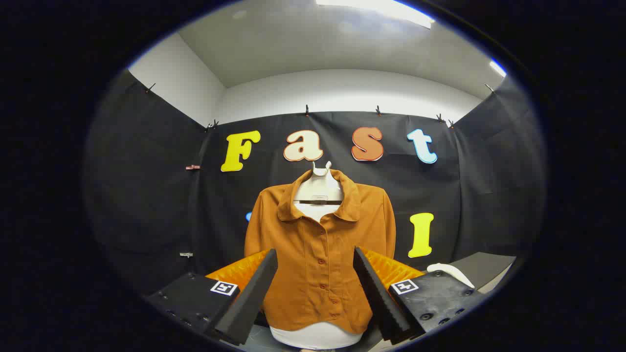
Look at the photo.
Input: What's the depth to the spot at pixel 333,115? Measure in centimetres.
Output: Roughly 110.5 cm.
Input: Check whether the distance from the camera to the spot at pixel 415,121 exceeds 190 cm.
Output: No.
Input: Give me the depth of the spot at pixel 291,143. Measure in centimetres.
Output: Roughly 106.0 cm.
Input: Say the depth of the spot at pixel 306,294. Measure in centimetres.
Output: Roughly 34.1 cm.
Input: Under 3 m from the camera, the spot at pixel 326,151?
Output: Yes.
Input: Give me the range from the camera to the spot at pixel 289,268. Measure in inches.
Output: Roughly 14.9 in.
